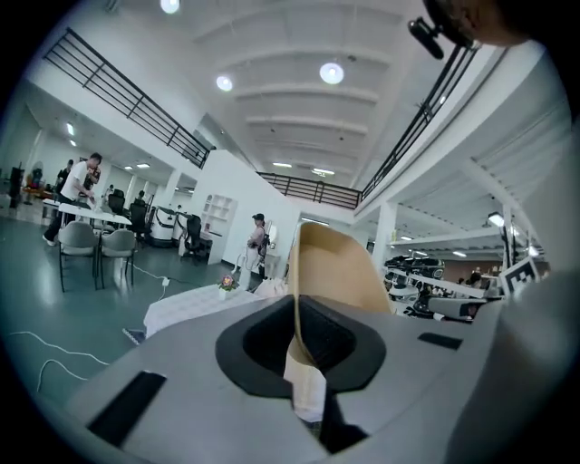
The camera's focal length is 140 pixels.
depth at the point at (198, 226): 2.67 m
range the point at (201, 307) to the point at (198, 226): 2.72 m
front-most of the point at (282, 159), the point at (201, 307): the point at (201, 307)
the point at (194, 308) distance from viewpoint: 0.53 m
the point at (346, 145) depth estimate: 5.18 m
